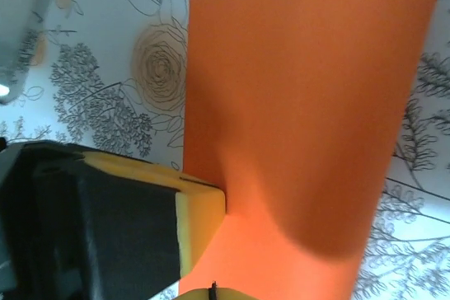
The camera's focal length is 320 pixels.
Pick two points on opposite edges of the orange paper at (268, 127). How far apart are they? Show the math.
Real size ≈ 8.6 cm
Opposite edges: (186, 106), (389, 159)
Size in the image = √((389 - 186)² + (159 - 106)²) = 210 px
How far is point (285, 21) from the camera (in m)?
0.115
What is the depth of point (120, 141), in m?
0.179
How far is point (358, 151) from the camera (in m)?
0.114
